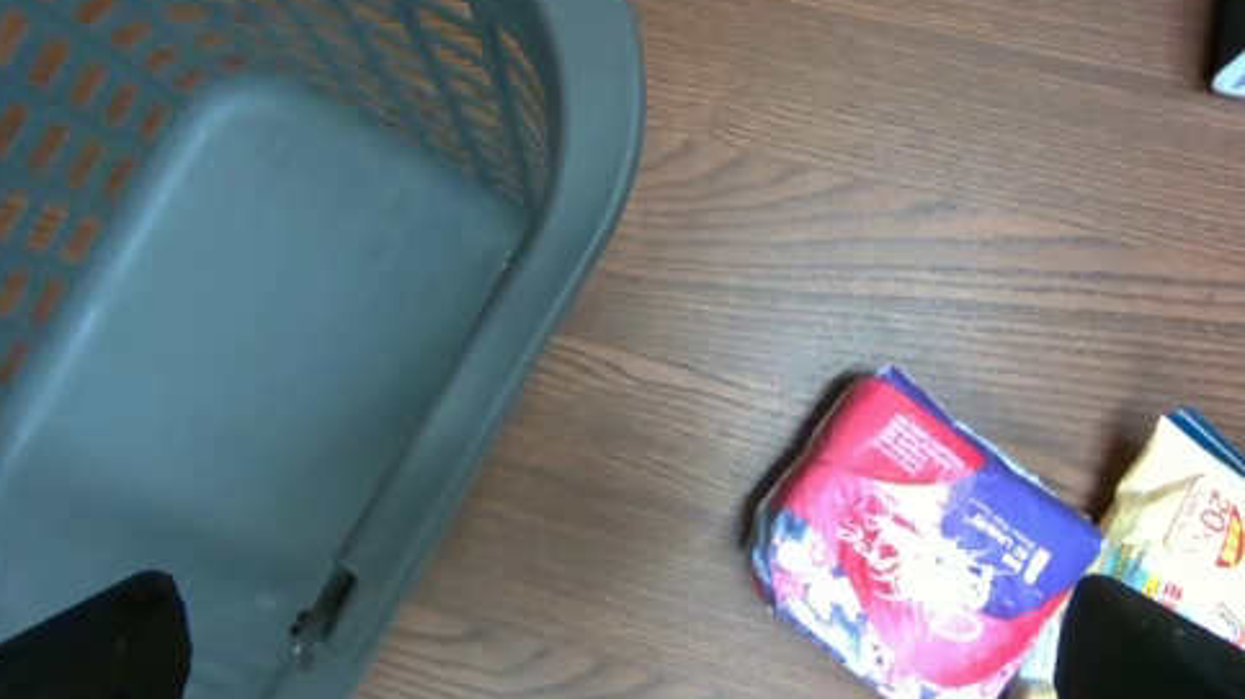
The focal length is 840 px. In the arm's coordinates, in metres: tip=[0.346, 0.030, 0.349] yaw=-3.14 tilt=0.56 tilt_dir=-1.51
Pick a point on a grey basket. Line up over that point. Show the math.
Grey basket: pixel (212, 101)
Spot straight below the gripper: (630, 455)
Error right in the image ≈ -0.227 m
Error up in the image ≈ 0.187 m
Image right, in the arm's axes = (cos(yaw), sin(yaw)) = (cos(-3.14), sin(-3.14)) = (-1.000, -0.002)
Image up, in the arm's axes = (-sin(yaw), cos(yaw)) = (0.002, -1.000)
Move = error right * image right + error up * image up = -0.227 * (-1.000, -0.002) + 0.187 * (0.002, -1.000) = (0.227, -0.187) m
New position = tip + move = (0.346, 0.030) + (0.227, -0.187) = (0.573, -0.157) m
Distance to move = sqrt(0.227^2 + (-0.187)^2) = 0.294 m
Lined up to begin with (within 0.02 m)? 0.294 >= 0.02, so no
